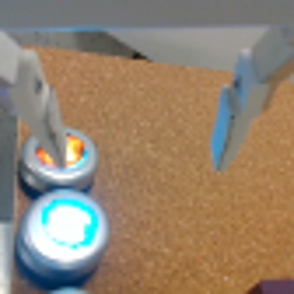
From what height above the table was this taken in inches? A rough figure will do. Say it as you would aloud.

Twelve inches.

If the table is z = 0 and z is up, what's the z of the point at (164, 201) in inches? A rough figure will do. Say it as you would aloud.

Zero inches.

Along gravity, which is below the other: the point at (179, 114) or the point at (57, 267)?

The point at (179, 114).

